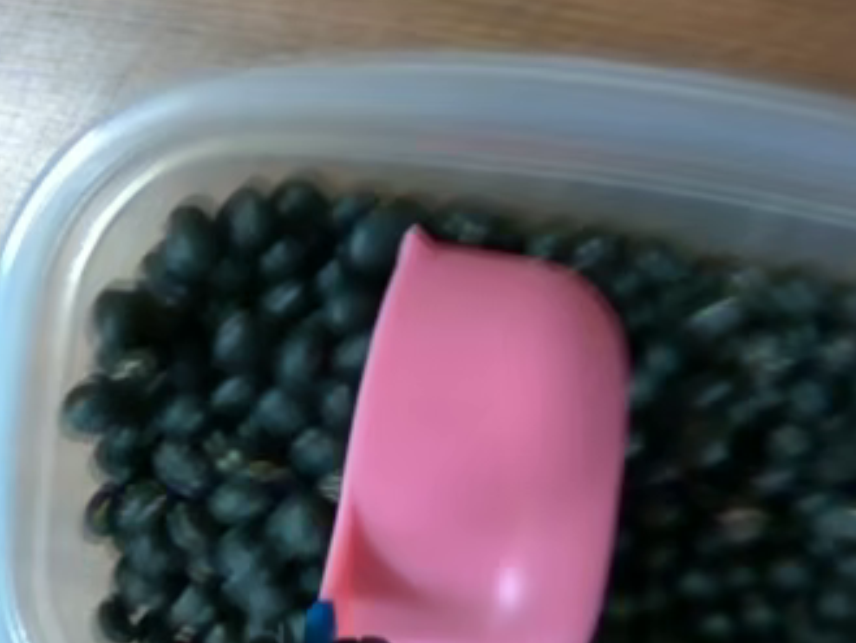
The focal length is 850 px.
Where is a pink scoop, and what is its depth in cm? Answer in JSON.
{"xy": [474, 527], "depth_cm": 12.0}
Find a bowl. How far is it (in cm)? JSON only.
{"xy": [781, 175], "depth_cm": 15.9}
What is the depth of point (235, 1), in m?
0.186
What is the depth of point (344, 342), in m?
0.146
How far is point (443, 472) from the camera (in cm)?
12.1
